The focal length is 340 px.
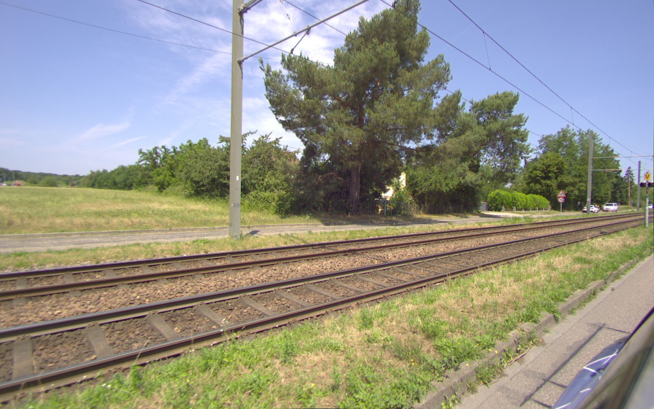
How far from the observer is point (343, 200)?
994 inches

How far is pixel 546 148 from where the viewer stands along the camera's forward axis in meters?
71.3

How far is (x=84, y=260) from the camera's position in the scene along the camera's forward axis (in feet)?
26.6

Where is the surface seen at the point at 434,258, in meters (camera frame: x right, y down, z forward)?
(3.35, 1.67, 10.10)

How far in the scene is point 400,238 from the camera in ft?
48.1

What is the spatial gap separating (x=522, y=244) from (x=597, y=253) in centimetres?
491

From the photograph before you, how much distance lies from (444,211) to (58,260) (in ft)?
110

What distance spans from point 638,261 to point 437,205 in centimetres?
2692

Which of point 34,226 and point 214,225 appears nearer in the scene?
point 34,226

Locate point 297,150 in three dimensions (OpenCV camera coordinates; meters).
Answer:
(-2.71, -5.23, 36.97)

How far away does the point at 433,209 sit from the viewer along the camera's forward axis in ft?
112

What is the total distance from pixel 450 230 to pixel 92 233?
54.1 feet

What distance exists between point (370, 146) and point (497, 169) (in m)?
18.8

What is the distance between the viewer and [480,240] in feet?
48.3

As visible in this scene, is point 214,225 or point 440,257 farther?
point 214,225

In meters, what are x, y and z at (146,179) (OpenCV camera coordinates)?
(-37.93, -4.31, 72.87)

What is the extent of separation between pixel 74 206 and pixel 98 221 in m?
13.1

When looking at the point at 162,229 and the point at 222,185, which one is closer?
the point at 162,229

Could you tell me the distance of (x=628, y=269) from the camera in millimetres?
7426

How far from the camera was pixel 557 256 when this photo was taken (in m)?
9.13

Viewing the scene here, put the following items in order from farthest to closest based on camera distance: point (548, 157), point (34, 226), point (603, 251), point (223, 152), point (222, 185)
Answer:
1. point (548, 157)
2. point (222, 185)
3. point (223, 152)
4. point (34, 226)
5. point (603, 251)

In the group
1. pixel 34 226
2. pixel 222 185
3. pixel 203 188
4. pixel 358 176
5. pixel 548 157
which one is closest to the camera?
pixel 34 226

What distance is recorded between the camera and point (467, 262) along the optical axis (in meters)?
9.79
